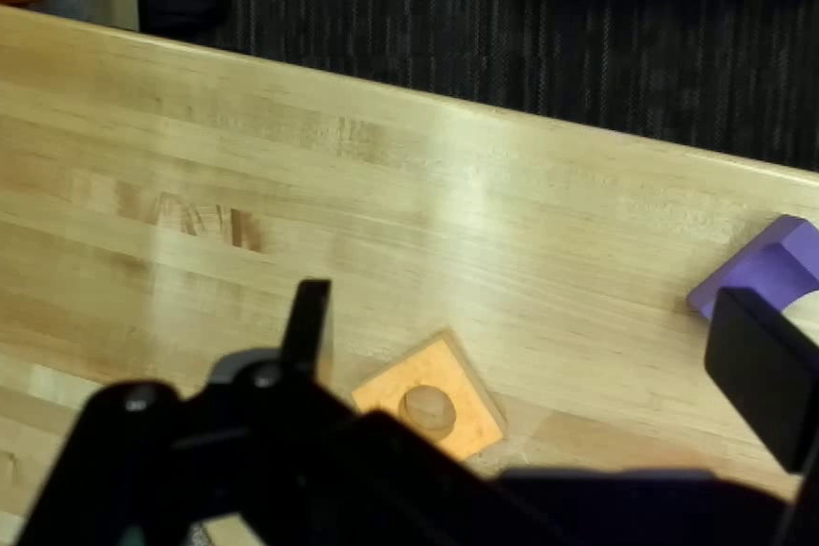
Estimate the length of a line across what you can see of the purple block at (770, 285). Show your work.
Physical span: about 4.1 cm
Edge pixels: (741, 250), (788, 306)
Span in the image = sqrt((788 - 741)^2 + (306 - 250)^2) = 73 px
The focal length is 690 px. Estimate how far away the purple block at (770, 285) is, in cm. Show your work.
Distance = focal length * physical span / span in the image = 690 * 4.1 / 73 = 38.8 cm
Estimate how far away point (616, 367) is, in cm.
44.9
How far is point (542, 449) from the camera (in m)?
0.47
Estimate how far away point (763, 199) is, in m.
0.42
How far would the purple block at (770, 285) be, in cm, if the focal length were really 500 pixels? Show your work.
Distance = focal length * physical span / span in the image = 500 * 4.1 / 73 = 28.1 cm
